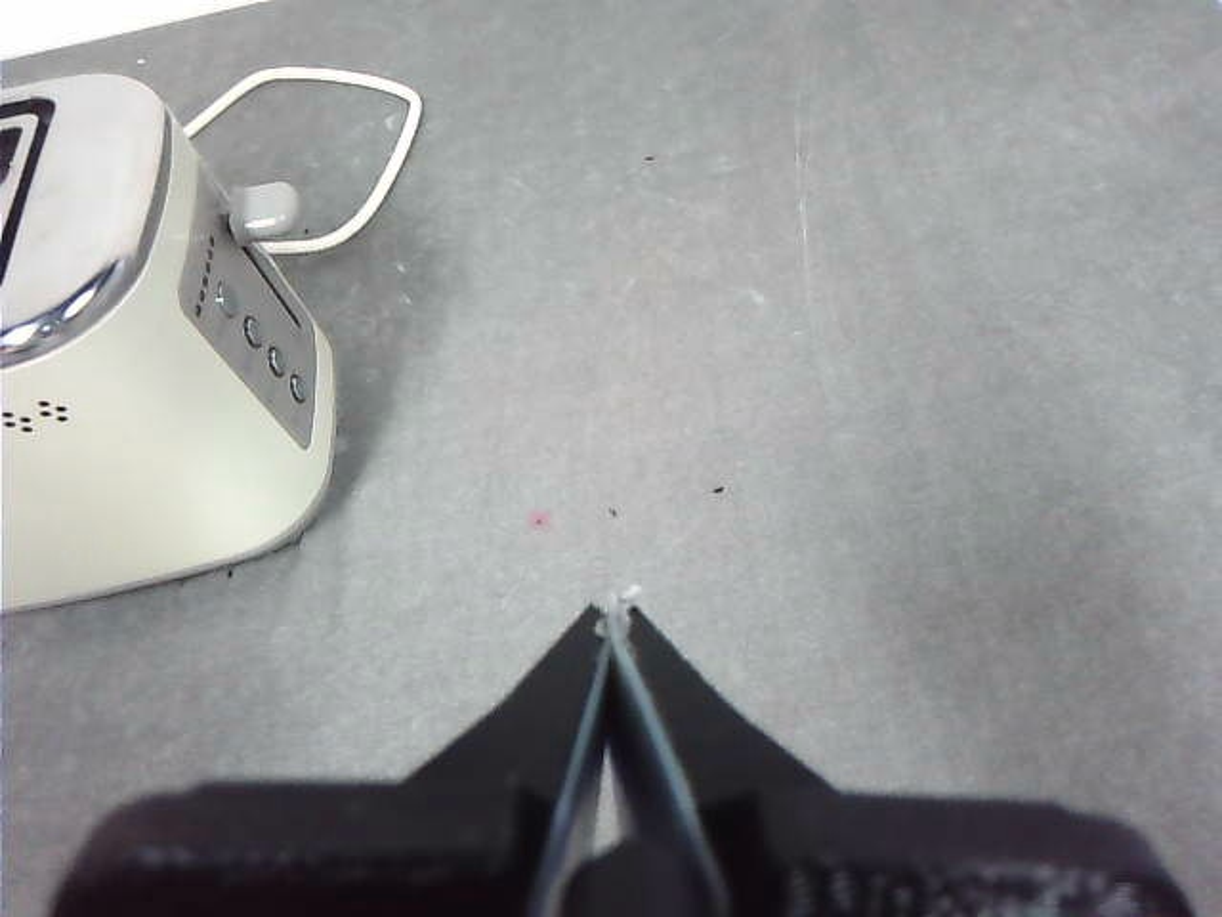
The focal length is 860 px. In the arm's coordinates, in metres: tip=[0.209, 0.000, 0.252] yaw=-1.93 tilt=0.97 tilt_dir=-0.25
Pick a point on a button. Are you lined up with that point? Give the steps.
Button: pixel (264, 209)
Where the gripper would land if lowered straight down: (714, 874)
Error right in the picture ≈ -0.166 m
Error up in the picture ≈ 0.232 m
Picture right, in the arm's axes = (cos(yaw), sin(yaw)) = (cos(-1.93), sin(-1.93)) = (-0.352, -0.936)
Picture up, in the arm's axes = (-sin(yaw), cos(yaw)) = (0.936, -0.352)
Move = error right × picture right + error up × picture up = -0.166 × (-0.352, -0.936) + 0.232 × (0.936, -0.352) = (0.276, 0.074) m
New position = tip + move = (0.209, 0.000) + (0.276, 0.074) = (0.485, 0.074) m
Distance to move = √(0.276² + 0.074²) = 0.286 m
Lined up (within 0.02 m)? 0.286 ≥ 0.02, so no
